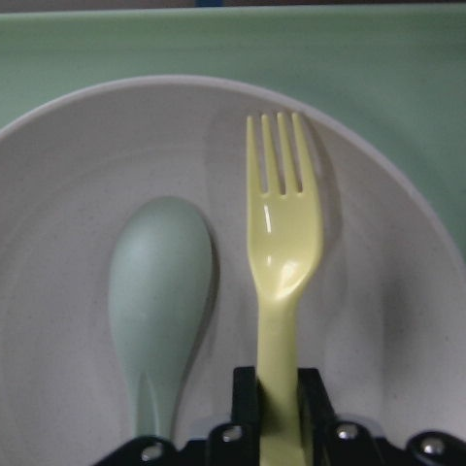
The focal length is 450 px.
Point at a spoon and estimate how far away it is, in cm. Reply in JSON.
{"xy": [161, 282], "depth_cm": 14.7}
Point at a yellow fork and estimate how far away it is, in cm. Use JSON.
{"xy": [282, 244], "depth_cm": 15.0}
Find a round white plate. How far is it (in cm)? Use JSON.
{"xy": [27, 244], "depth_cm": 16.0}
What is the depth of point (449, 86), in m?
0.153
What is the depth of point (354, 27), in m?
0.154
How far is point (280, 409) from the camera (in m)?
0.142
